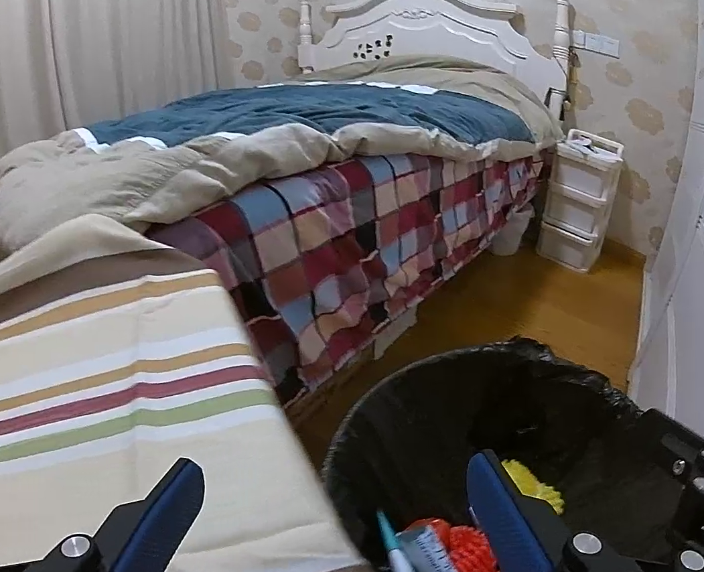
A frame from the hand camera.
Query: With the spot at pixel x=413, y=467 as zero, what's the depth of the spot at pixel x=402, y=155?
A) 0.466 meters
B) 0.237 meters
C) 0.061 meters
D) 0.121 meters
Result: A)
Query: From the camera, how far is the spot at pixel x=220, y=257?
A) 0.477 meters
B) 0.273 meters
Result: A)
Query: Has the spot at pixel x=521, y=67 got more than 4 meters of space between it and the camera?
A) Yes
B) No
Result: B)
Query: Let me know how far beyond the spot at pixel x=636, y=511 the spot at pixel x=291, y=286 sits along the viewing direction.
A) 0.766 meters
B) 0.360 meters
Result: B)
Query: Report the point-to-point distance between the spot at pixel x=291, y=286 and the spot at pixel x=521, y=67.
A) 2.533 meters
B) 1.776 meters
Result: B)
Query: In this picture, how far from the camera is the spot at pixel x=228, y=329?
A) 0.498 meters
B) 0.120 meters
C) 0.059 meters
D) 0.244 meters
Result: D)
